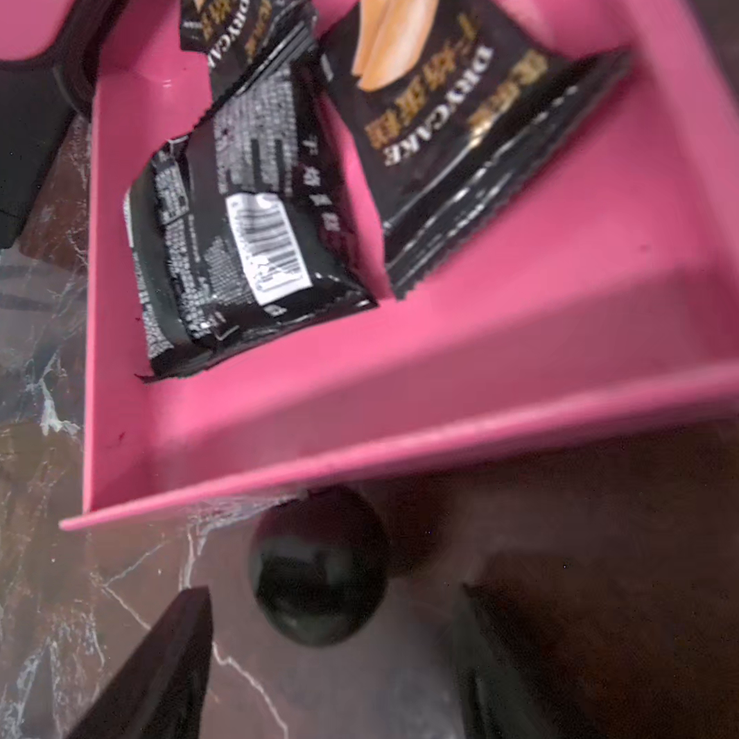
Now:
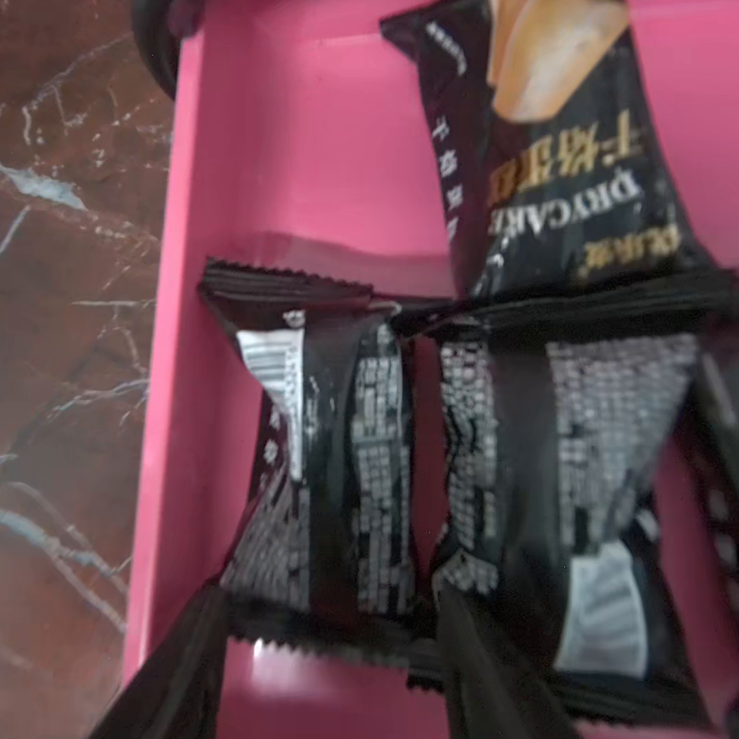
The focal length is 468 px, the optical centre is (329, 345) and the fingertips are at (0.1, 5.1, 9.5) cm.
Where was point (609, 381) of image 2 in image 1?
[240, 100]
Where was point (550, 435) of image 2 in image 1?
[214, 141]
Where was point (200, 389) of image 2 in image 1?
[111, 272]
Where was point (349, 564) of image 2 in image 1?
[172, 293]
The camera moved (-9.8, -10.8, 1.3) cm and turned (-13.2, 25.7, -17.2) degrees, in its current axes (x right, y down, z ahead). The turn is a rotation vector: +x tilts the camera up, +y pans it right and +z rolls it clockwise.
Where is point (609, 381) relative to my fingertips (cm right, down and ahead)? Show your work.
Match in image 1: (240, 100)
Lens distortion: small
Without the rotation = (240, 100) rotated by (13.2, -25.7, 17.2) degrees = (80, -192)
Disparity in y = -192 - 381 = -573 px
Pixels from centre = -192 - 345 = -537 px
Depth = (focal length × move down - pixels from centre × move ahead) / disparity = (468 × (-10.8) - (-537) × 1.3) / (-573) = (-5054.4 - (-698.1)) / (-573) = -4356.3 / (-573) = 7.6 cm
Right of the camera = (x - centre x) × depth / focal length = (609 - 329) × 7.6 / 468 = 4.5 cm
Down from the camera = (y - centre y) × depth / focal length = (381 - 345) × 7.6 / 468 = 0.6 cm
Offset = (right, down, depth) - fingertips = (4.5, 0.6, 7.6) - (0.1, 5.1, 9.5) = (4.4, -4.5, -1.9) cm
Would the fingertips close on that exact spot? no
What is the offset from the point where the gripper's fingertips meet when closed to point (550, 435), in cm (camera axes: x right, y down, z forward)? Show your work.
Match in image 1: (214, 141)
Lens distortion: small
Without the rotation = (214, 141) rotated by (13.2, -25.7, 17.2) degrees = (24, -155)
Disparity in y = -155 - 435 = -590 px
Pixels from centre = -155 - 345 = -500 px
Depth = (focal length × move down - pixels from centre × move ahead) / disparity = (468 × (-10.8) - (-500) × 1.3) / (-590) = (-5054.4 - (-650)) / (-590) = -4404.4 / (-590) = 7.5 cm
Right of the camera = (x - centre x) × depth / focal length = (550 - 329) × 7.5 / 468 = 3.5 cm
Down from the camera = (y - centre y) × depth / focal length = (435 - 345) × 7.5 / 468 = 1.4 cm
Offset = (right, down, depth) - fingertips = (3.5, 1.4, 7.5) - (0.1, 5.1, 9.5) = (3.4, -3.7, -2.0) cm
Would the fingertips close on that exact spot? no
